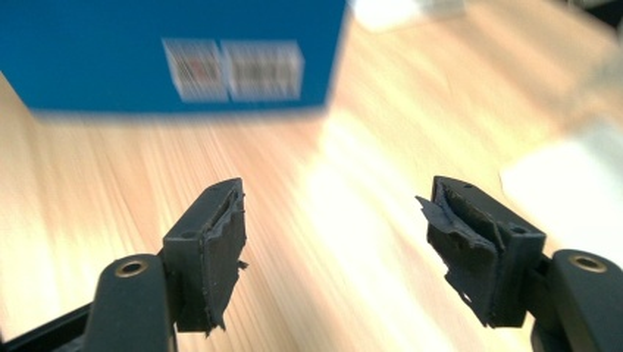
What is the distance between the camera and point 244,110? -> 0.212 m
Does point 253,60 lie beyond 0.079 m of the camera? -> Yes
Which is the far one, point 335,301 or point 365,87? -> Point 365,87
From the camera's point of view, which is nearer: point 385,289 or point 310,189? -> Point 385,289
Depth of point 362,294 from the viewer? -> 0.158 m
